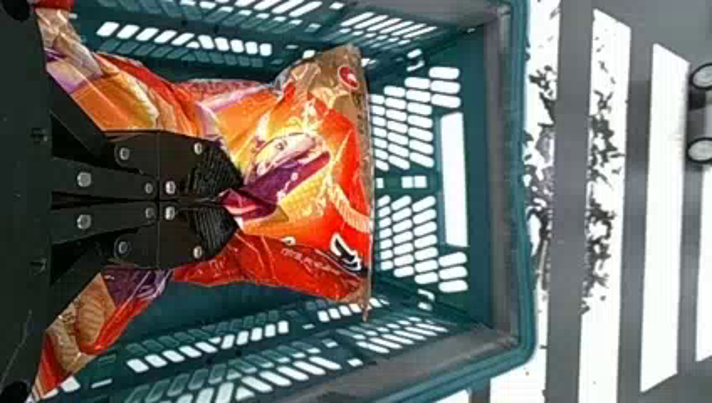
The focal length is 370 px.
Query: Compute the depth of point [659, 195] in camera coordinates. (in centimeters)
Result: 239.8 centimeters or so.
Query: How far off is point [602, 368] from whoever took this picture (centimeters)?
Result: Its depth is about 206.3 centimeters.
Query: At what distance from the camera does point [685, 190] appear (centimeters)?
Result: About 262.3 centimeters.
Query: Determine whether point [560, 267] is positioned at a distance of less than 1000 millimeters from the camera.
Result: No
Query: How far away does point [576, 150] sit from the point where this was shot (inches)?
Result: Estimated at 73.7 inches.
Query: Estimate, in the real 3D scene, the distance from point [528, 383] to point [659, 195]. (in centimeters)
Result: Just about 165.3 centimeters.
